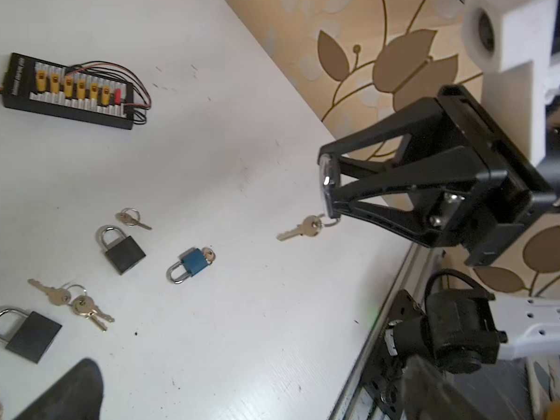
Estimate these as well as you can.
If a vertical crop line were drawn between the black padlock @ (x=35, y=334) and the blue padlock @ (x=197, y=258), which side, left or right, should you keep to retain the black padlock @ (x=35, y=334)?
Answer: left
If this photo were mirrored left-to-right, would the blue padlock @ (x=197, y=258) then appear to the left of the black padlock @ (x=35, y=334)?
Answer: yes
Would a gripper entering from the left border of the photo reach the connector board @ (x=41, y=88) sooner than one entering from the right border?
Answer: yes
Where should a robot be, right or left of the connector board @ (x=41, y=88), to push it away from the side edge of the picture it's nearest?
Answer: left
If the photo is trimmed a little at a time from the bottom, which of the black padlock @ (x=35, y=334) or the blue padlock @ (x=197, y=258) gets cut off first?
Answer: the black padlock
